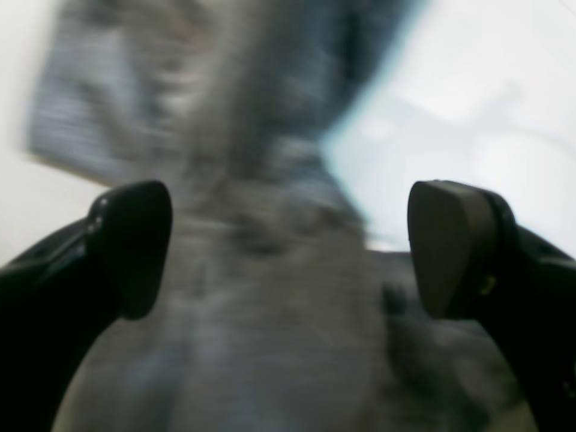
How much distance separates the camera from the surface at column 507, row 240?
2.5 inches, roughly.
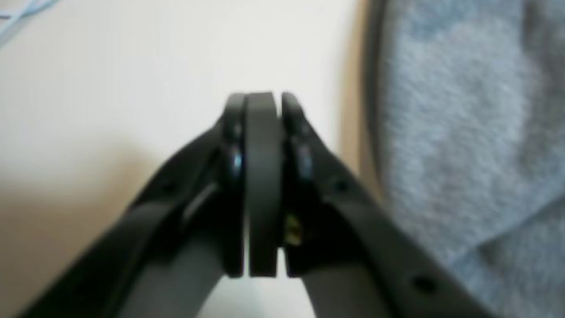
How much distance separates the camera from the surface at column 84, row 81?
10.7 inches, roughly.
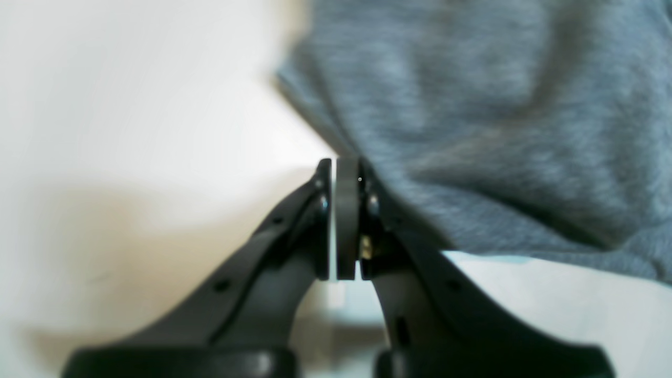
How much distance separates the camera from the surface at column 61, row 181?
5.5 inches, roughly.
